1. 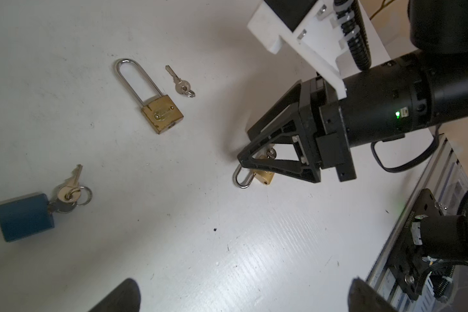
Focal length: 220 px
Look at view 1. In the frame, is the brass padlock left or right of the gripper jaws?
left

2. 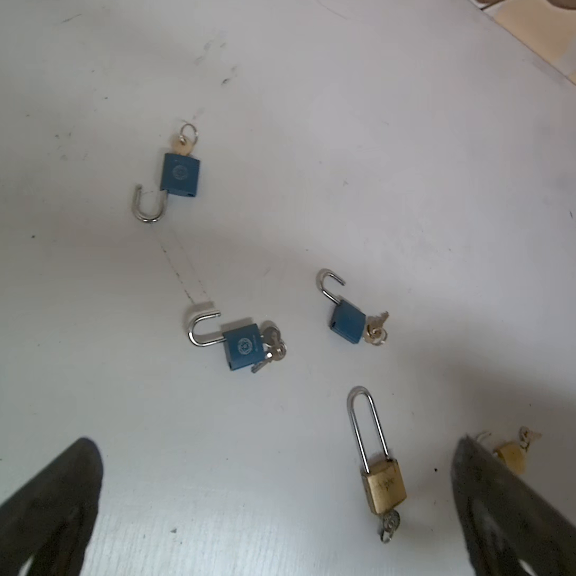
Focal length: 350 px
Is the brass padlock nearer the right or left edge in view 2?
right

